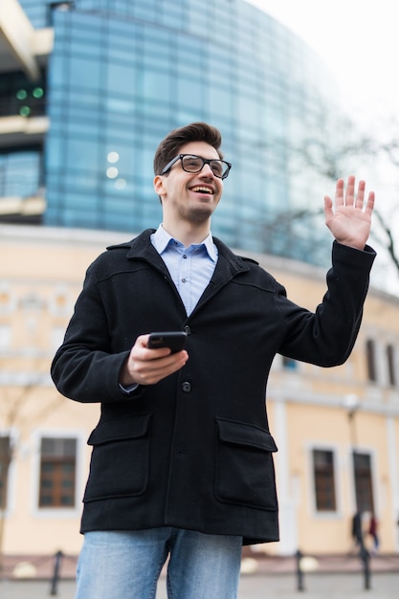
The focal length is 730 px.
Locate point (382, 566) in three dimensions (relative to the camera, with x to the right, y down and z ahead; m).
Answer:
(4.67, 6.84, 18.67)

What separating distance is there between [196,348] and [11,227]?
20017mm

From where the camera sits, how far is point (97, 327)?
2.49m

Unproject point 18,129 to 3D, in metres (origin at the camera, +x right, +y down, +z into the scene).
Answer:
(-7.58, -7.12, 30.61)

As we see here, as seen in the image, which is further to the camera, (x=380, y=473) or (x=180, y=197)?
(x=380, y=473)

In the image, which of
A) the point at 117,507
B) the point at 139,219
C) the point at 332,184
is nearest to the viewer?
the point at 117,507

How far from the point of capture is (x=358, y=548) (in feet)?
73.6

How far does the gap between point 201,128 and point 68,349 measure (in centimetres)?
94

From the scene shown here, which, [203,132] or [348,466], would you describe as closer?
[203,132]

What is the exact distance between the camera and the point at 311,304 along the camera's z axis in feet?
79.0

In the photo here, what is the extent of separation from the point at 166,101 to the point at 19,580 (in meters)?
22.7

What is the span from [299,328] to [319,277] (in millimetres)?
22594

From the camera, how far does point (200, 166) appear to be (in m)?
2.63

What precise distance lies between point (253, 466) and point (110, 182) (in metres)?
28.6

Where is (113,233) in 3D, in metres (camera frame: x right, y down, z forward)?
(-2.65, -2.02, 22.50)

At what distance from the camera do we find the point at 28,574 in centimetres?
1470

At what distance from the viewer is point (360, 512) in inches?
892

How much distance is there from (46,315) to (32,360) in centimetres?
138

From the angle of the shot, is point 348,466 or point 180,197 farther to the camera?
point 348,466

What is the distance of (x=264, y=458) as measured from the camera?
235 cm

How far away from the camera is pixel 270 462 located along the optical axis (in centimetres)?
240

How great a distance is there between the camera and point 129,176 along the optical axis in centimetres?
3056

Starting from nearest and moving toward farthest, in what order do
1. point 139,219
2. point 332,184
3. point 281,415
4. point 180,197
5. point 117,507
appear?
point 117,507 < point 180,197 < point 332,184 < point 281,415 < point 139,219
